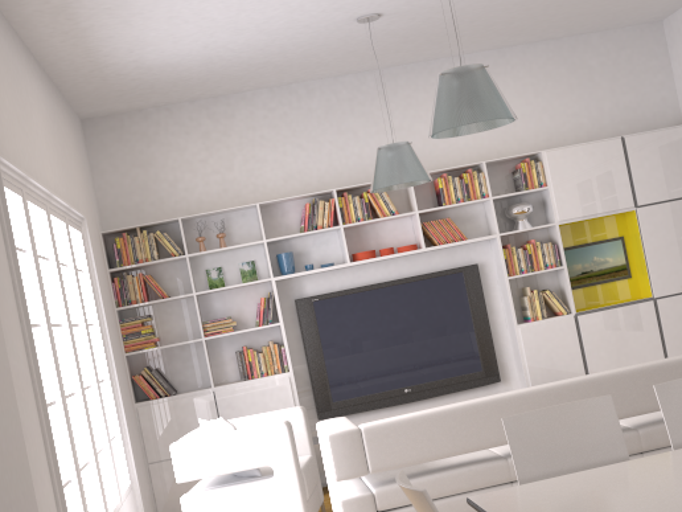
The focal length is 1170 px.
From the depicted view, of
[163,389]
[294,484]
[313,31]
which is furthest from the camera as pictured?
[163,389]

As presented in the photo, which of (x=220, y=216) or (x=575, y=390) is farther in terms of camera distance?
(x=220, y=216)

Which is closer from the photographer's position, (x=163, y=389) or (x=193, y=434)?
(x=193, y=434)

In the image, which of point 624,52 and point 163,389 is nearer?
point 163,389

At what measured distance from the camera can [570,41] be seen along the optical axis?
35.3 ft

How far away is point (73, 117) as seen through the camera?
9642mm

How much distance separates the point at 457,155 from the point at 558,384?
458cm

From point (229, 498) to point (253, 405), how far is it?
2.47 m

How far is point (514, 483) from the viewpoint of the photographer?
20.5 feet

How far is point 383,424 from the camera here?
6.20 meters

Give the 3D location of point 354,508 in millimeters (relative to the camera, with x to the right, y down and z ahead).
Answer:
(74, 1333, 6158)

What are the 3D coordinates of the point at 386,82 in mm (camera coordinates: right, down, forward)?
(413, -1555, 10573)

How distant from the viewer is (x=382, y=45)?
31.5 ft

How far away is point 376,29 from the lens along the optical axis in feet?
29.5

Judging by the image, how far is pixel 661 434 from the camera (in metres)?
6.34

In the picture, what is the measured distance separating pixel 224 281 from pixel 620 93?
4.03 metres

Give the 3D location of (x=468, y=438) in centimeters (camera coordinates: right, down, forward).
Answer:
(68, 98, 623)

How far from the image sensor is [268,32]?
8430mm

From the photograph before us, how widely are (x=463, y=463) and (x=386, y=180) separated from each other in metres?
2.59

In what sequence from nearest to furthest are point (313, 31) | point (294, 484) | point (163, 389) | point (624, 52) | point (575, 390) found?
1. point (575, 390)
2. point (294, 484)
3. point (313, 31)
4. point (163, 389)
5. point (624, 52)

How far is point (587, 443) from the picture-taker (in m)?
4.74

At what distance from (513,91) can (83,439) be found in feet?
18.1

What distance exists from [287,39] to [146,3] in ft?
5.86
